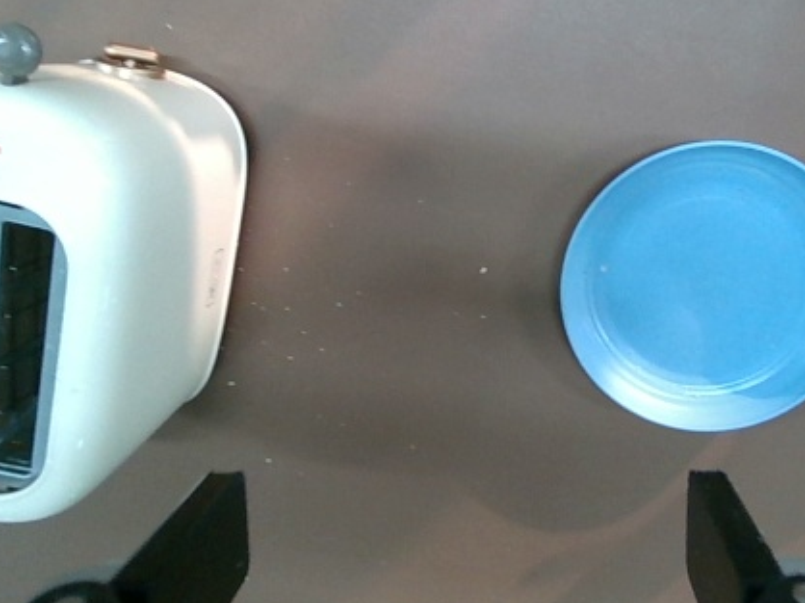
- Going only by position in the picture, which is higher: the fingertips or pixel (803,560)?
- the fingertips
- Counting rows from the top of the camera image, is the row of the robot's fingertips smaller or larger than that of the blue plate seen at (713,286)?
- larger
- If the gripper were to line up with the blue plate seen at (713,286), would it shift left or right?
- right
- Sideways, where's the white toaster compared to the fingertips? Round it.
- 20 centimetres left
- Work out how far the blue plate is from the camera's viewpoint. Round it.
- 51 centimetres
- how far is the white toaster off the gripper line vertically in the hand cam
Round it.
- 1 centimetre up
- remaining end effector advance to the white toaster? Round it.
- 18 centimetres
